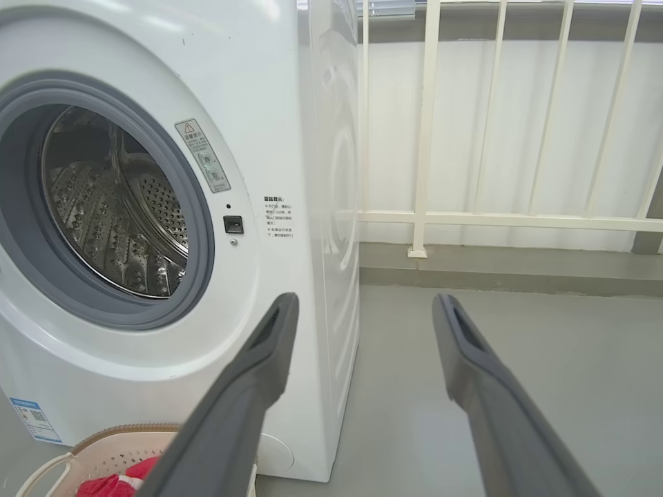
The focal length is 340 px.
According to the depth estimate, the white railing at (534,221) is one hundred twenty-one centimetres from the camera.
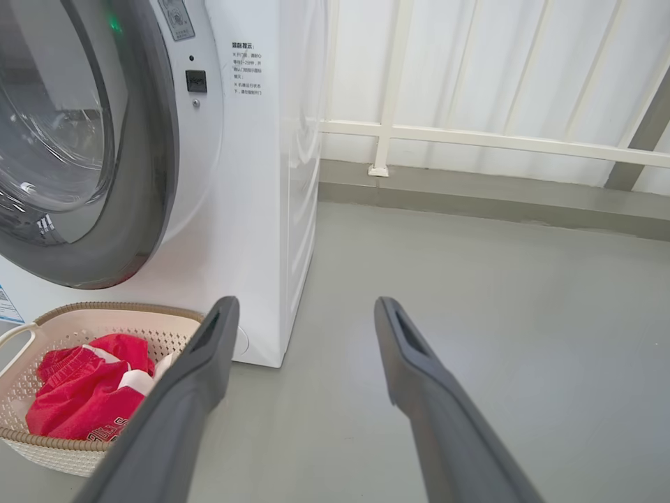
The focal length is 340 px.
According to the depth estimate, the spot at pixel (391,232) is one hundred thirteen centimetres from the camera.
